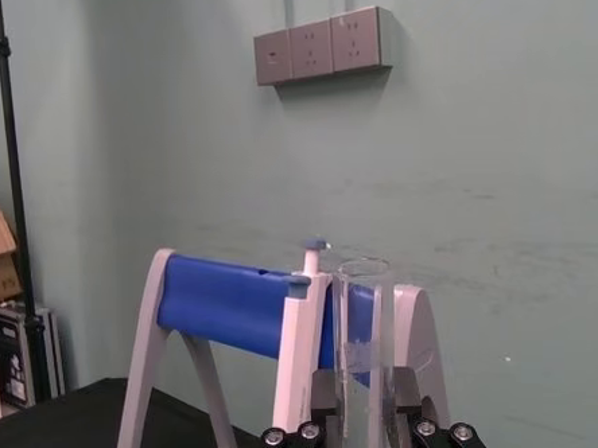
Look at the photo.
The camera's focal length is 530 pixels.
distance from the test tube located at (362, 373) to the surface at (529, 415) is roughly seventy centimetres
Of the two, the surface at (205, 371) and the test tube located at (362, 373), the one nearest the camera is the test tube located at (362, 373).
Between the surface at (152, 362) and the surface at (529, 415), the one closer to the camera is the surface at (152, 362).
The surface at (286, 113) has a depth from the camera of ninety-six centimetres.
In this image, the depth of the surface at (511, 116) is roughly sixty-nine centimetres.
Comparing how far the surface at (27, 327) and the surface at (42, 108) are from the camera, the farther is the surface at (42, 108).
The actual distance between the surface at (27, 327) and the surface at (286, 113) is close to seventy-seven centimetres.
